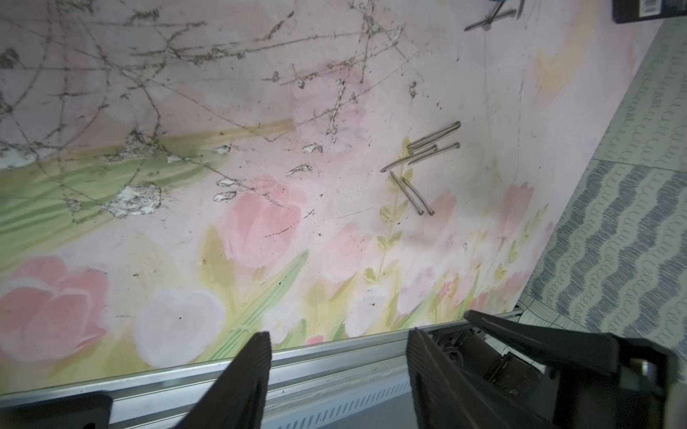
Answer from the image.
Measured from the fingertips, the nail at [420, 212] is 22.1 cm away.
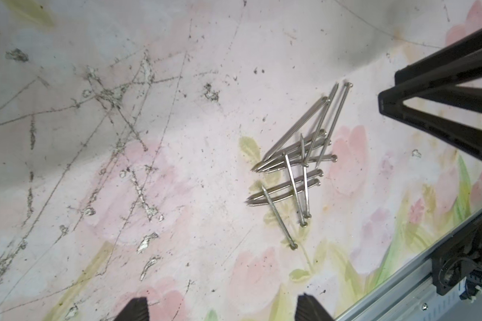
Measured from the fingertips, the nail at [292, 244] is 15.4 cm away.
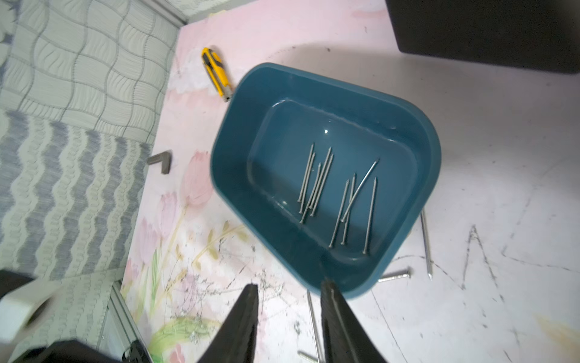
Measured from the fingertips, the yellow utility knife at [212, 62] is 42.2 cm away.
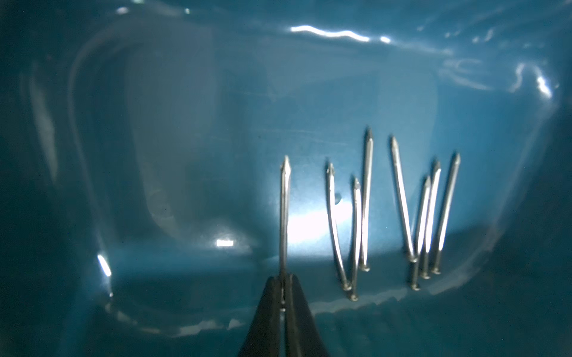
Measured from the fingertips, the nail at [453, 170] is 10.4 cm away.
